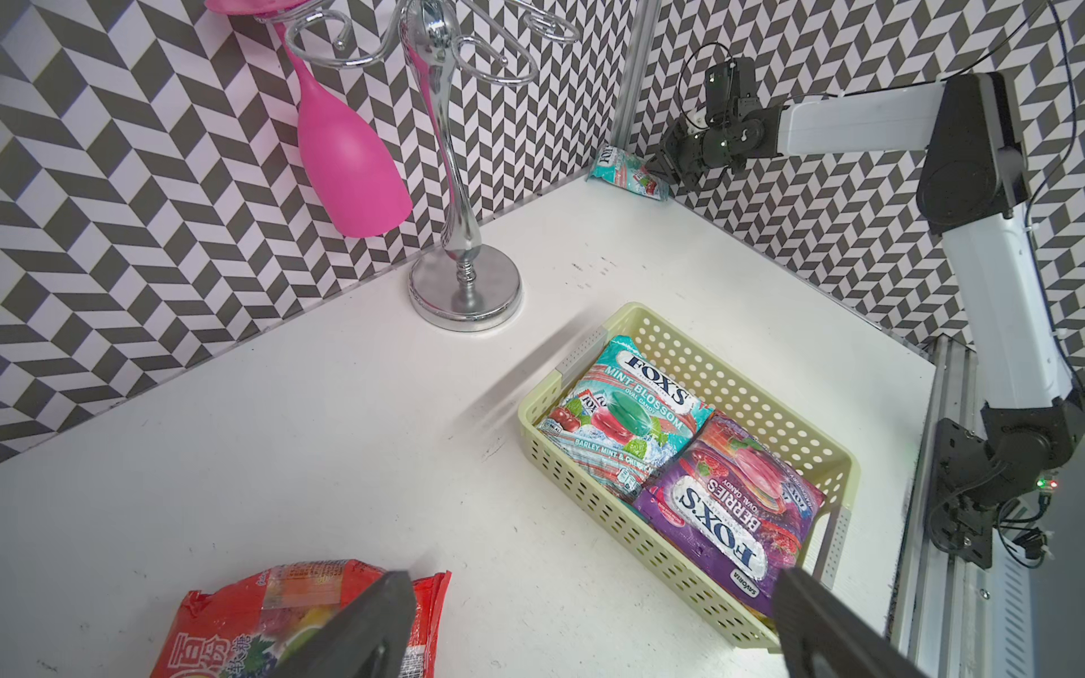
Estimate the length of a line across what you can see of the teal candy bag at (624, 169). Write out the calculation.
Real span ~ 14.2 cm
Edges: (596, 160), (667, 184)
Span in the image = sqrt((667 - 596)**2 + (184 - 160)**2) = 75 px
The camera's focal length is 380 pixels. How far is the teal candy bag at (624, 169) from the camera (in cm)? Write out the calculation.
Depth = focal length * real span / span in the image = 380 * 14.2 / 75 = 71.9 cm
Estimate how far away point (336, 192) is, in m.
0.353
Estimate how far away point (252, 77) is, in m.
0.327
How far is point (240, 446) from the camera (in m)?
0.368
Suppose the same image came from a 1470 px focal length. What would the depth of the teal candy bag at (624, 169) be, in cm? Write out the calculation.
Depth = focal length * real span / span in the image = 1470 * 14.2 / 75 = 278.3 cm
